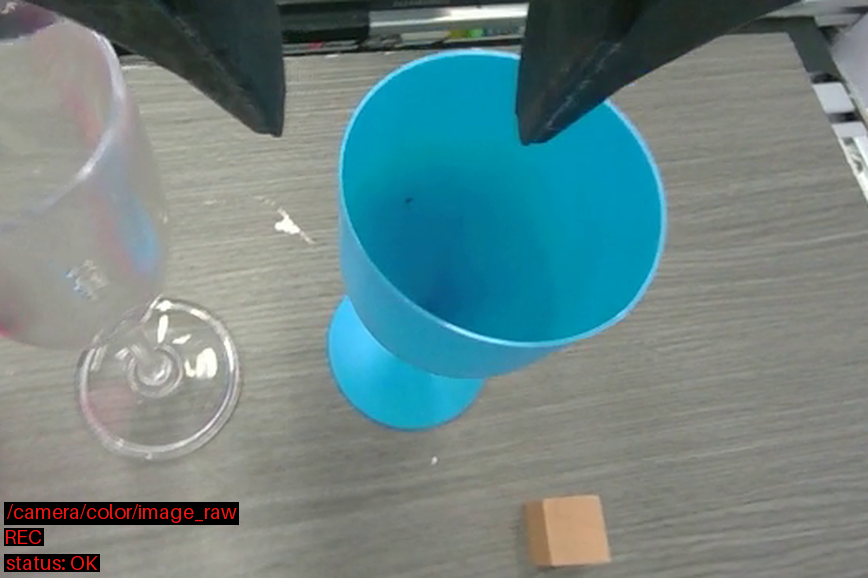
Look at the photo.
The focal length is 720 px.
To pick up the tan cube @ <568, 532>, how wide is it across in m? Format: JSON {"result_m": 0.033}
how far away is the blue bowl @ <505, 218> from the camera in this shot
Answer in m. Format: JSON {"result_m": 0.244}
